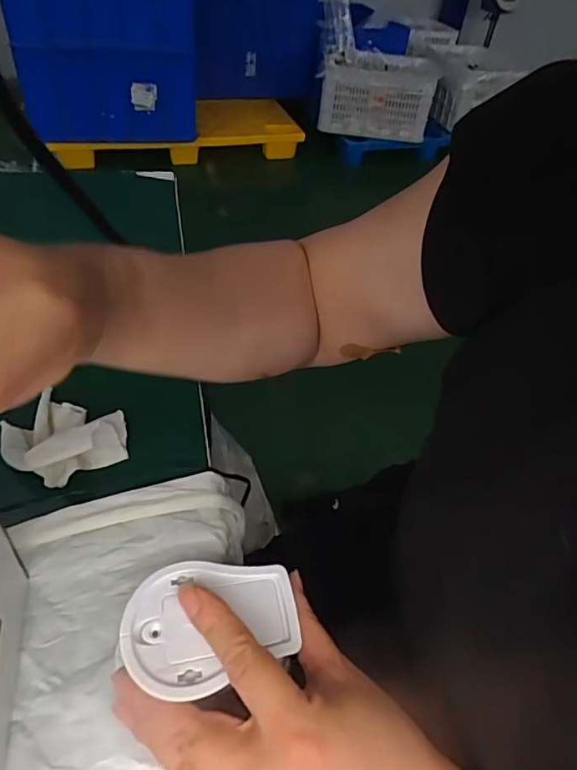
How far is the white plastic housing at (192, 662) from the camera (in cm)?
26.8
